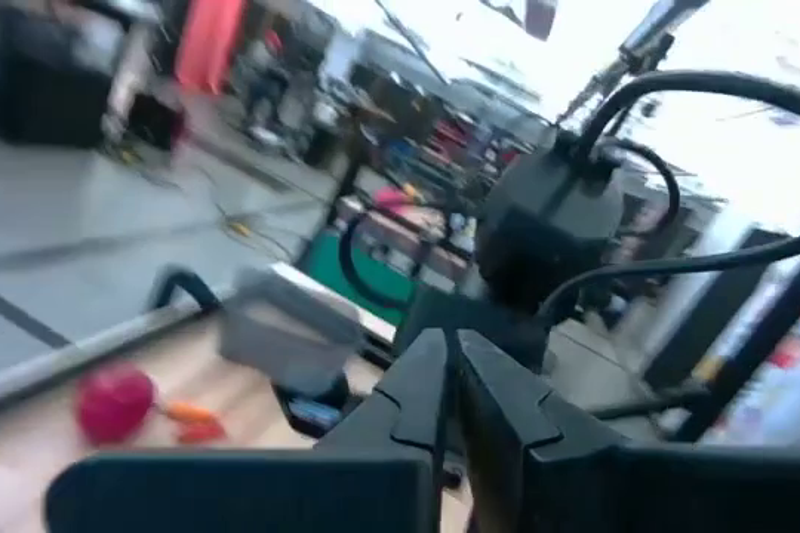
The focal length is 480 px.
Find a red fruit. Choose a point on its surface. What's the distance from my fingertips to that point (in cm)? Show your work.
Where the fingertips would meet: at (454, 354), depth ~ 11.0 cm
Red fruit: at (116, 391), depth ~ 44.0 cm
Ahead = object depth - fingertip depth = 44.0 - 11.0 = 33.0 cm
Right of the fingertips ~ -28.2 cm
Down from the fingertips ~ 9.3 cm
Straight-line distance = sqrt(ahead**2 + right**2 + down**2) = sqrt(33.0**2 + (-28.2)**2 + 9.3**2) = 44.4 cm
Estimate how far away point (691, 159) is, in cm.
408.8
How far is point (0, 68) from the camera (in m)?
2.85
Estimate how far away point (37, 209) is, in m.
2.46
